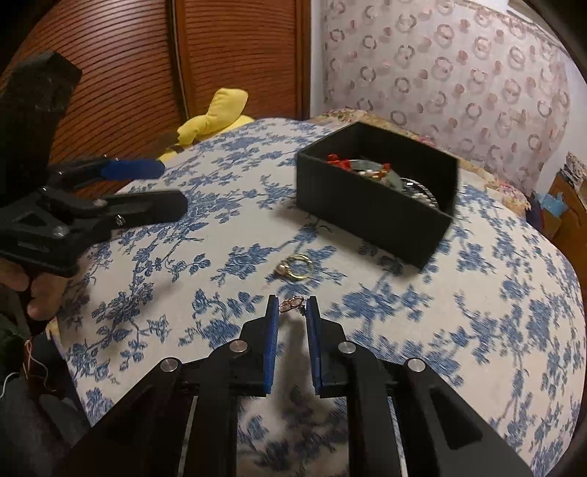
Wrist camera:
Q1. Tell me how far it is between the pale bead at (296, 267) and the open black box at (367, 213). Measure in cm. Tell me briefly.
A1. Approximately 6.6 centimeters.

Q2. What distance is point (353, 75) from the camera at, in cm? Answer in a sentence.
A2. Its depth is about 155.9 centimeters.

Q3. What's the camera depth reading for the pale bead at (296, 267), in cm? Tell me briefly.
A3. 16.6 centimeters or so.

